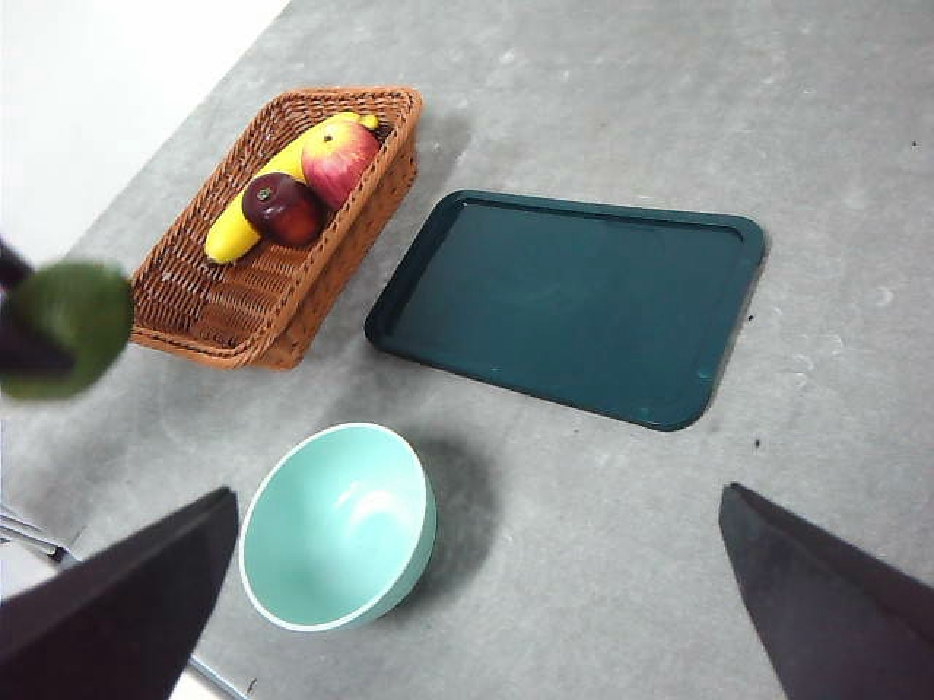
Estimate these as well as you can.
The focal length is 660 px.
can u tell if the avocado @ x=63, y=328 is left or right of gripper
Left
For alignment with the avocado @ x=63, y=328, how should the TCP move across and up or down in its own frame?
7.1 in to the left, then 0.9 in down
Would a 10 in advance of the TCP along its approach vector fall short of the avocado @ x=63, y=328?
No
